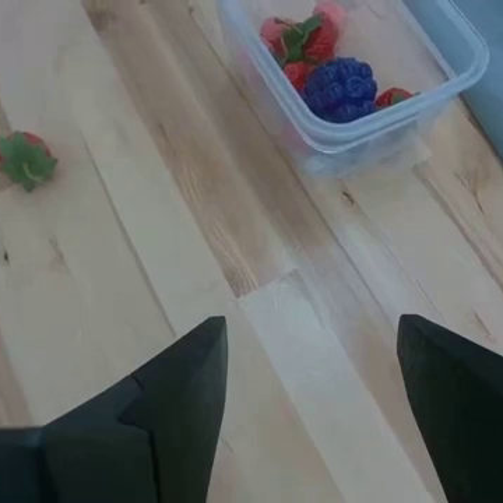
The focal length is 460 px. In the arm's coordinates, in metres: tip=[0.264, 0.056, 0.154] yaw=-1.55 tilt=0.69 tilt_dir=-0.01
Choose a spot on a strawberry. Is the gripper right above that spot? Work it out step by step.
Strawberry: at (299, 69)
Where the gripper would land: (282, 380)
Error right in the picture ≈ 0.012 m
Error up in the picture ≈ 0.208 m
Picture right, in the arm's axes = (cos(yaw), sin(yaw)) = (cos(-1.55), sin(-1.55)) = (0.021, -1.000)
Picture up, in the arm's axes = (-sin(yaw), cos(yaw)) = (1.000, 0.021)
Move = error right * picture right + error up * picture up = 0.012 * (0.021, -1.000) + 0.208 * (1.000, 0.021) = (0.208, -0.008) m
Target = tip + move = (0.264, 0.056) + (0.208, -0.008) = (0.472, 0.048) m
Length of the move = sqrt(0.208^2 + (-0.008)^2) = 0.208 m
Lined up (within 0.02 m)? 0.208 >= 0.02, so no
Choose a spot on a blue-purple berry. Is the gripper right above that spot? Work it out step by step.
Blue-purple berry: at (340, 90)
Where the gripper would land: (282, 380)
Error right in the picture ≈ 0.037 m
Error up in the picture ≈ 0.178 m
Picture right, in the arm's axes = (cos(yaw), sin(yaw)) = (cos(-1.55), sin(-1.55)) = (0.021, -1.000)
Picture up, in the arm's axes = (-sin(yaw), cos(yaw)) = (1.000, 0.021)
Move = error right * picture right + error up * picture up = 0.037 * (0.021, -1.000) + 0.178 * (1.000, 0.021) = (0.179, -0.033) m
Target = tip + move = (0.264, 0.056) + (0.179, -0.033) = (0.443, 0.023) m
Length of the move = sqrt(0.179^2 + (-0.033)^2) = 0.182 m
Lined up (within 0.02 m)? 0.182 >= 0.02, so no
